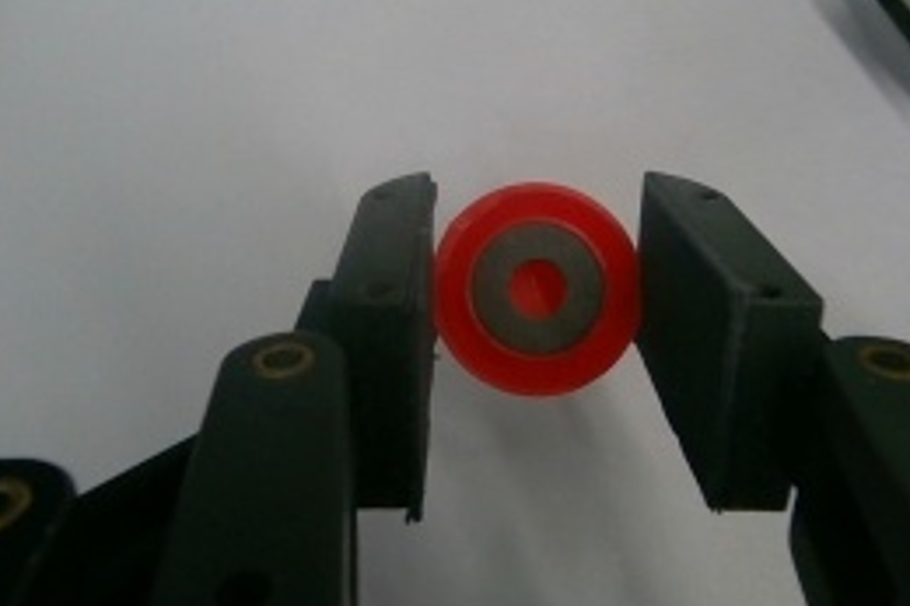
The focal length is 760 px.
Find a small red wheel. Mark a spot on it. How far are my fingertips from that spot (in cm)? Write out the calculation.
Where the fingertips would meet: pixel (527, 250), depth ≈ 11.2 cm
Small red wheel: pixel (537, 260), depth ≈ 8.9 cm
Forward = object depth − fingertip depth = 8.9 − 11.2 = -2.3 cm
Right of the fingertips ≈ -0.1 cm
Down from the fingertips ≈ 0.0 cm
Total distance = √(forward² + right² + down²) = √((-2.3)² + (-0.1)² + 0.0²) = 2.3 cm
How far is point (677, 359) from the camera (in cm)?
8.3
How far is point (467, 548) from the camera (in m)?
0.130
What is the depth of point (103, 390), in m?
0.144
